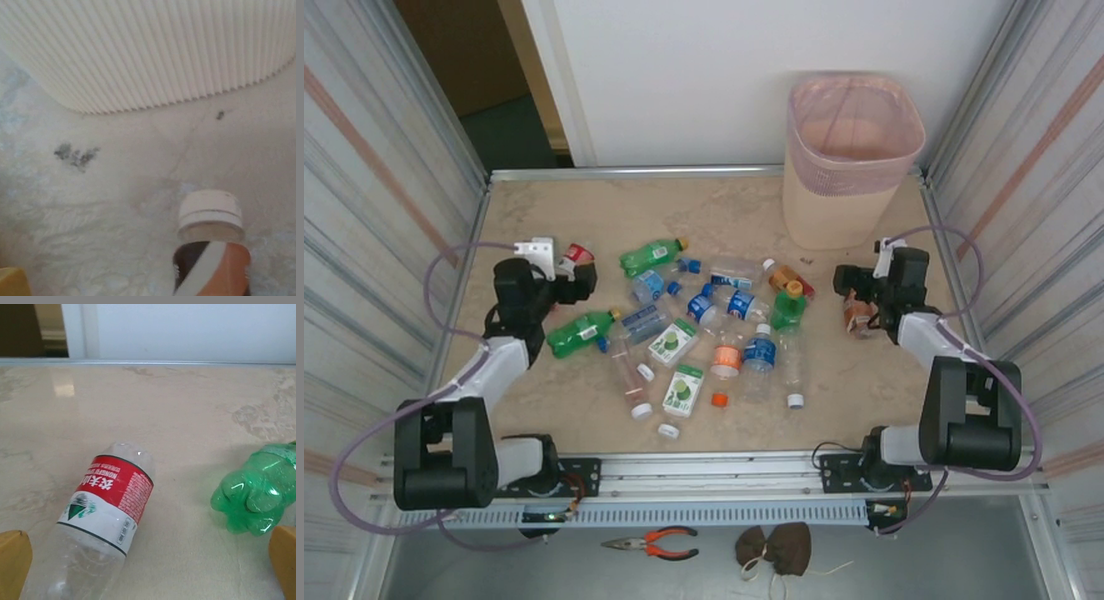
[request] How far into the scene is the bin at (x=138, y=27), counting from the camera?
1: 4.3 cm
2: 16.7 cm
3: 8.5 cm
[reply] 2
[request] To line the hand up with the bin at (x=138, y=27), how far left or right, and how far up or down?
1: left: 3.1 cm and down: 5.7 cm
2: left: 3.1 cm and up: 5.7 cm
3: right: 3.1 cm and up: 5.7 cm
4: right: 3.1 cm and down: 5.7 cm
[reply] 2
